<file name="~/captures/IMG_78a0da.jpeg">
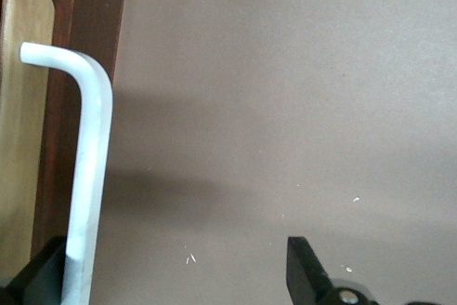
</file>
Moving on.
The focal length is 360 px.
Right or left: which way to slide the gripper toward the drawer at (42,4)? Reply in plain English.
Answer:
Looks like left.
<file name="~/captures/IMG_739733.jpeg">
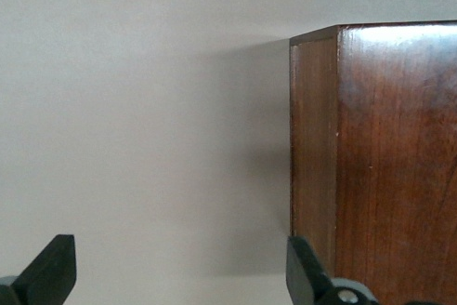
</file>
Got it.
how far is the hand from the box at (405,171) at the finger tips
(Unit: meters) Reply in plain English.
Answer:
Roughly 0.322 m.
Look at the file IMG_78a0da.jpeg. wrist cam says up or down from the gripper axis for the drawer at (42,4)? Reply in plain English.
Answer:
I'd say up.
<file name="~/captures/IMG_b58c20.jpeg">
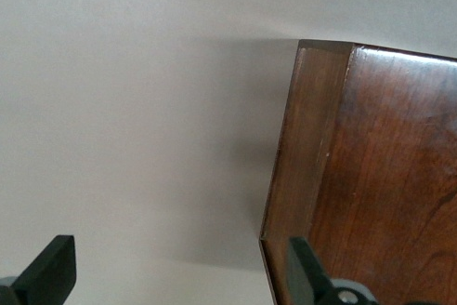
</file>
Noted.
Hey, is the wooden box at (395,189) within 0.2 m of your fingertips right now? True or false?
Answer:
False
